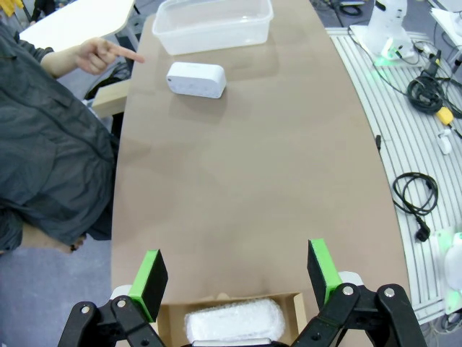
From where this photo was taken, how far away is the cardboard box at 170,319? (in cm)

approximately 44.3 centimetres

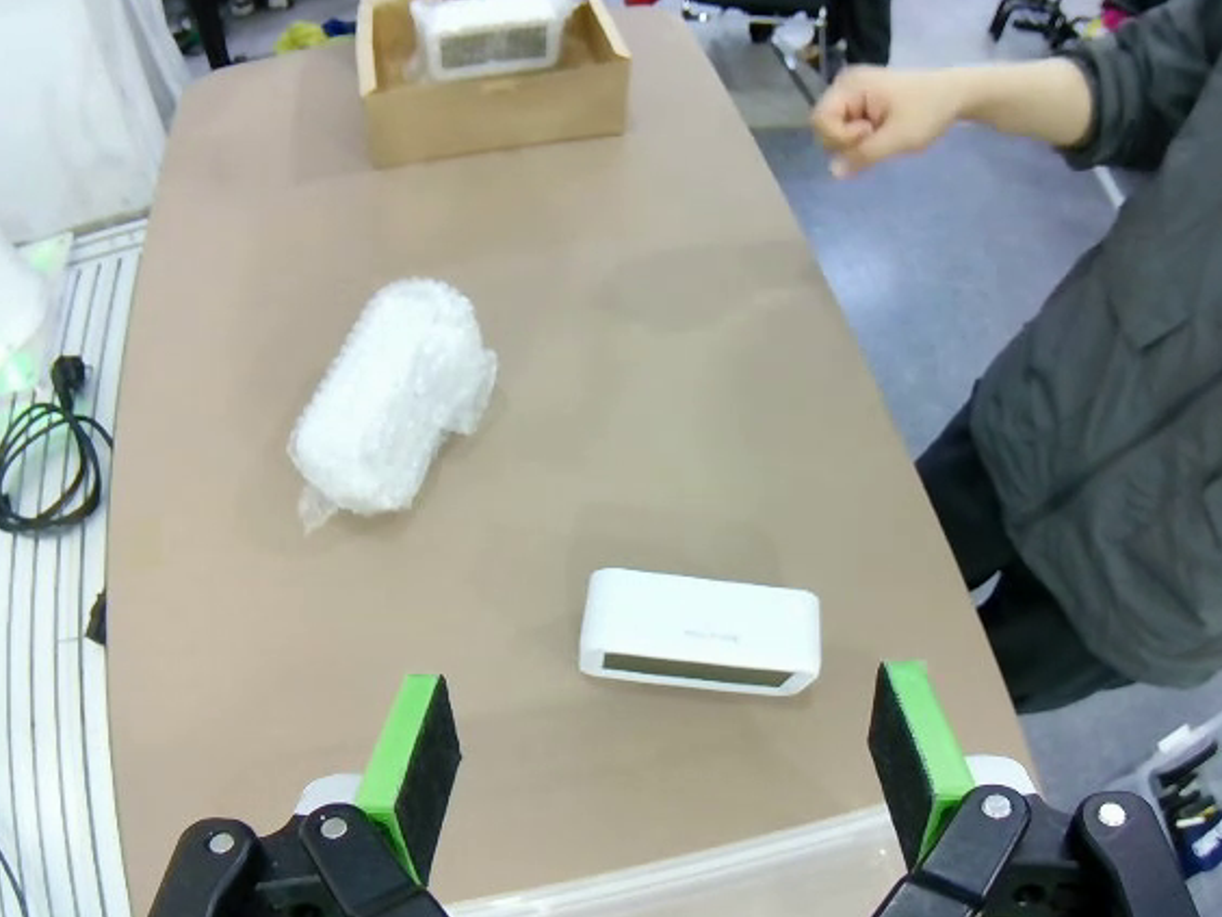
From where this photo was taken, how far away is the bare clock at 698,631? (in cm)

approximately 42.3 centimetres

